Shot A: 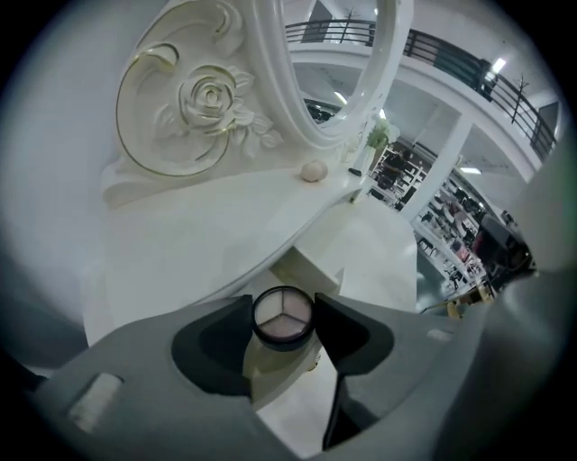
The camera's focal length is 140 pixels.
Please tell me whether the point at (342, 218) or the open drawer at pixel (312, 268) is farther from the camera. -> point at (342, 218)
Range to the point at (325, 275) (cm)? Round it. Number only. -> 13
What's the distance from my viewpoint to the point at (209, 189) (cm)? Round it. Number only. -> 15
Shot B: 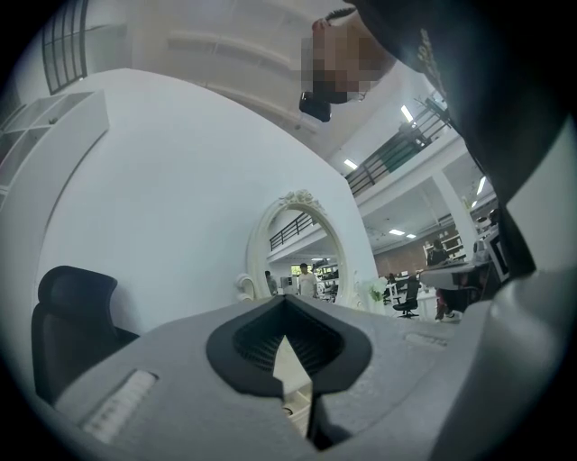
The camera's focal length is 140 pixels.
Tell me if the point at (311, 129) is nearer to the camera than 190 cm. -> nope
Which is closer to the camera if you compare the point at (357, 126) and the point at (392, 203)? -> point at (392, 203)
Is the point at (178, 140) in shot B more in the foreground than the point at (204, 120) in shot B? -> yep
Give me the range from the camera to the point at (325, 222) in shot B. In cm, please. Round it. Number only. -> 76
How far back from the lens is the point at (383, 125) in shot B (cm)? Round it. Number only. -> 302
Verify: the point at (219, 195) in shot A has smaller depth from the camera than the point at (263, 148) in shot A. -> yep
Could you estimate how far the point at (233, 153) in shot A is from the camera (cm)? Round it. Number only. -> 16
